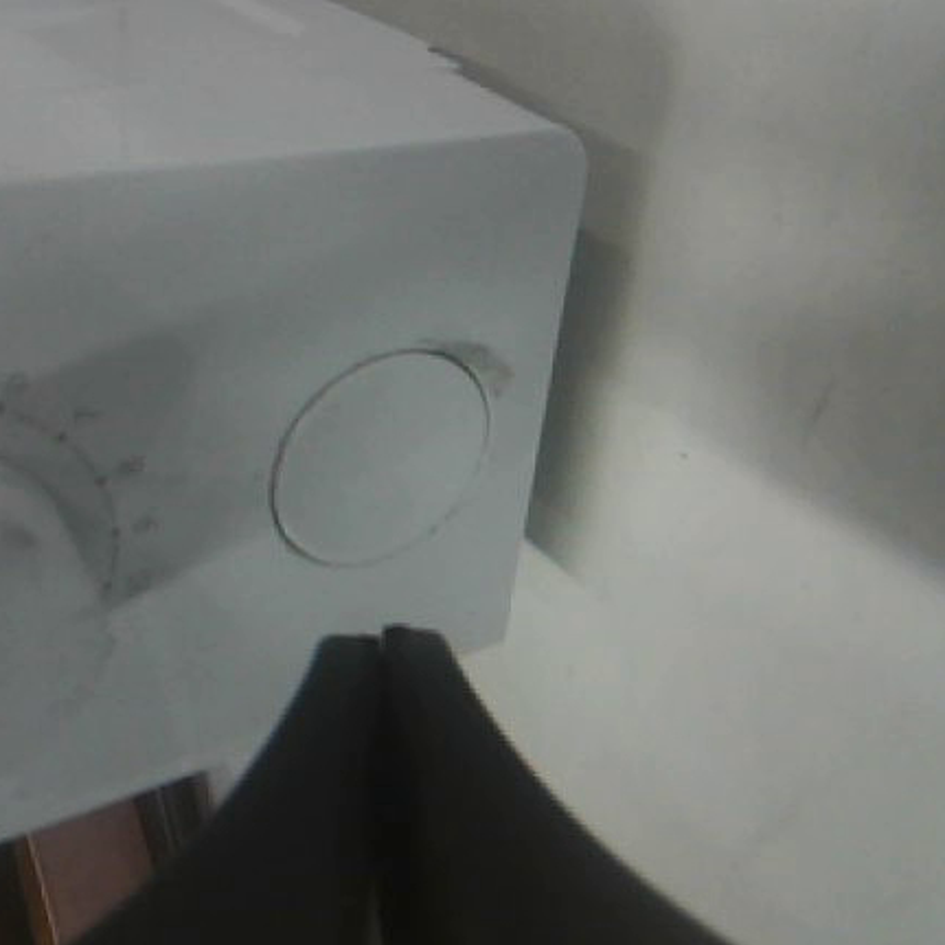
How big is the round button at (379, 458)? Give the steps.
Physical size ≈ 3.4 cm
Endpoints: (293, 545), (468, 370)
Size in pixels = √((468 - 293)² + (545 - 370)²) = 247 px
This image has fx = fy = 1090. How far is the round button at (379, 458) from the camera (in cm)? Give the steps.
Distance from the camera = focal length × physical size / size in pixels = 1090 × 3.4 / 247 = 15.0 cm
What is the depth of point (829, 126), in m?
0.129
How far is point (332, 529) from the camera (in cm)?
15.3
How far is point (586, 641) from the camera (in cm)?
19.3
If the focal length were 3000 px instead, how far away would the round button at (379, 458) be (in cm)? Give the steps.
Distance from the camera = focal length × physical size / size in pixels = 3000 × 3.4 / 247 = 41.3 cm
